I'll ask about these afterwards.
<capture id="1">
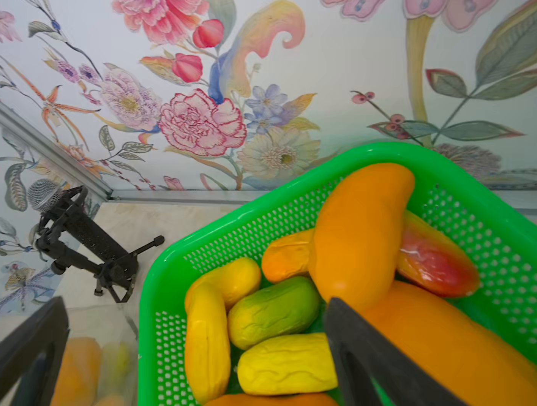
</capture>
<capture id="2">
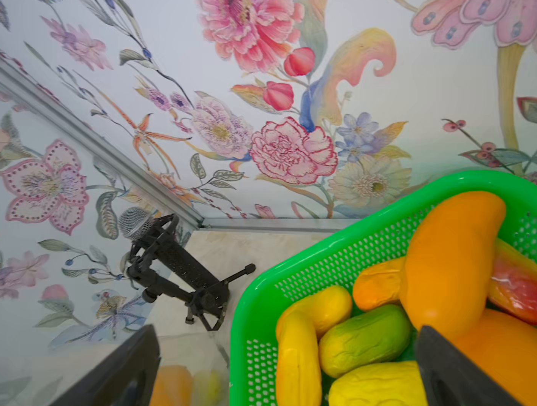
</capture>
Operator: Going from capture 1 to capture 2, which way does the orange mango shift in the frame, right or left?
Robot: Right.
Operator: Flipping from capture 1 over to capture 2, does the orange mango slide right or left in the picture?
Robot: Right.
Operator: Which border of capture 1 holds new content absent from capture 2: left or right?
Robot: Right.
